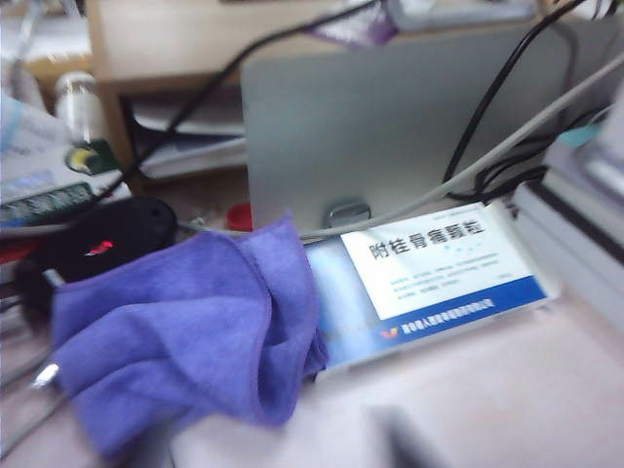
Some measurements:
(1) To drag the rag away from the book, should I pull it leftward in the picture?
Solution: Yes.
(2) Would the book be right of centre in a horizontally flipped copy of this image?
Solution: No.
(3) Does the left half of the photo contain more or less of the rag than the right half?
Solution: More.
